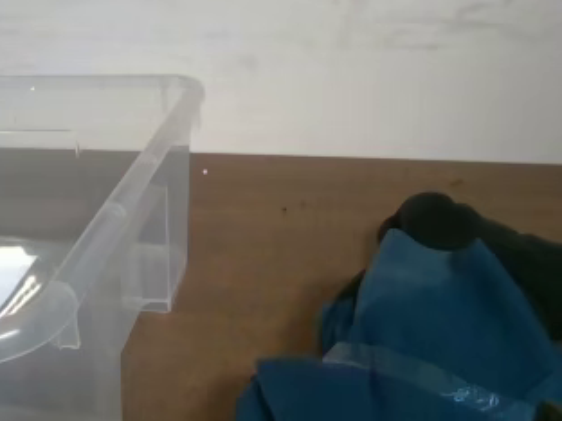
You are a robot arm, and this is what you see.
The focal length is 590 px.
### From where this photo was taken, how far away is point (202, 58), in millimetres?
Around 586 millimetres

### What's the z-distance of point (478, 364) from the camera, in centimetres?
Around 26 centimetres

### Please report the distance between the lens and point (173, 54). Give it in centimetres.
Around 59 centimetres

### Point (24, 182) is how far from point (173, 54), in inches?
Around 9 inches

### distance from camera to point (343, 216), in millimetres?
Around 513 millimetres

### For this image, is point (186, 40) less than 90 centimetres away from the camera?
Yes

